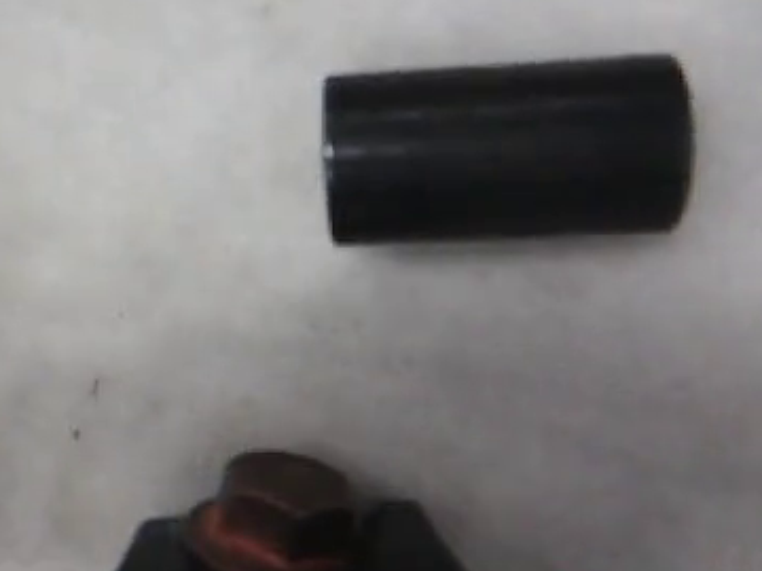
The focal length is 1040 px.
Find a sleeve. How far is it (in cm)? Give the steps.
Location: (509, 146)
Edges: (322, 156), (692, 142)
Size in pixels = sqrt((692 - 322)^2 + (156 - 142)^2) = 370 px
Real size ≈ 3.5 cm
Depth = focal length * real size / size in pixels = 1040 * 3.5 / 370 = 9.8 cm
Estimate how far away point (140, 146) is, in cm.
11.7
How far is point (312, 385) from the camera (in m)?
0.12
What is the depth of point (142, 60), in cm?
11.5
